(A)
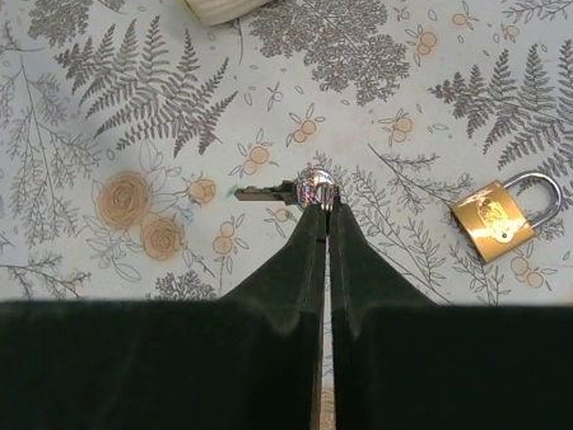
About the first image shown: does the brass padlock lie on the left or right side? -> right
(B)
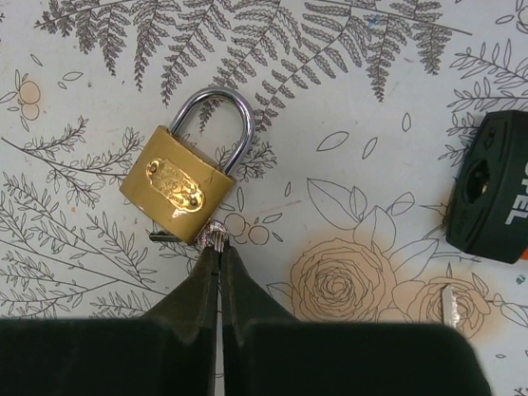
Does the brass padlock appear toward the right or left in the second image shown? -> left
